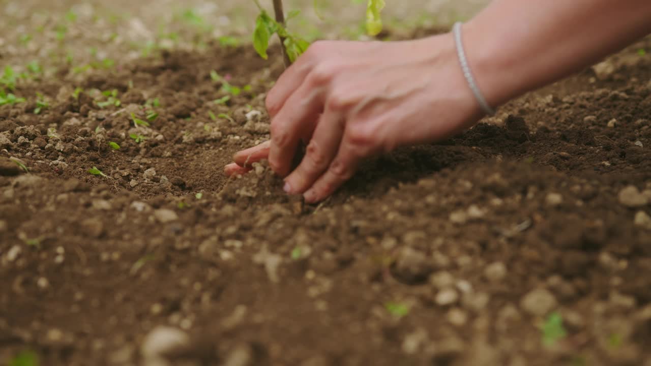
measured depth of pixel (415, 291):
42cm
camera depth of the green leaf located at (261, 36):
51cm
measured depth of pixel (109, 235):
47cm
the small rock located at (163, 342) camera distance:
38cm
